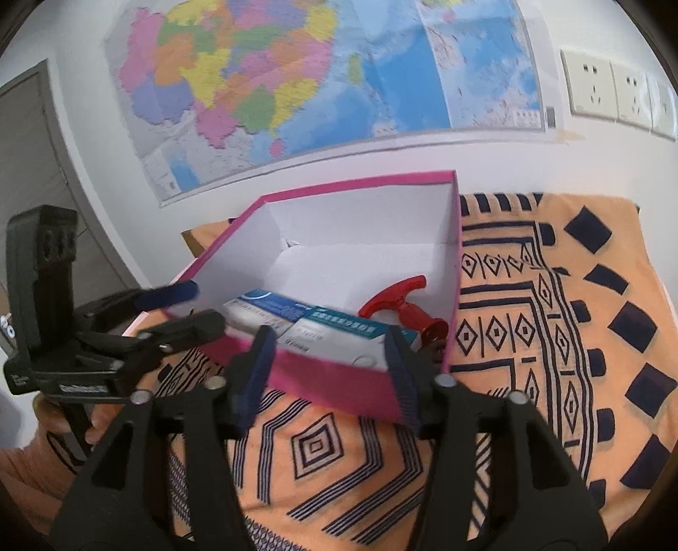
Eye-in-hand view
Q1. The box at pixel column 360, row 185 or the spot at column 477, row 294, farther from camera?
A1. box at pixel column 360, row 185

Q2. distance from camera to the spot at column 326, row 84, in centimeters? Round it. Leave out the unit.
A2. 29

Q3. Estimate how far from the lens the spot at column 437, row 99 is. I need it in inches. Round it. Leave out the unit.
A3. 10

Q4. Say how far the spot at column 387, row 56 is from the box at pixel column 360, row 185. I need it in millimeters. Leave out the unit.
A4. 177

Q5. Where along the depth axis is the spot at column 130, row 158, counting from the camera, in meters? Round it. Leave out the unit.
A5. 0.57

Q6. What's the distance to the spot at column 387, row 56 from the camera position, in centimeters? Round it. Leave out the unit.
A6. 24

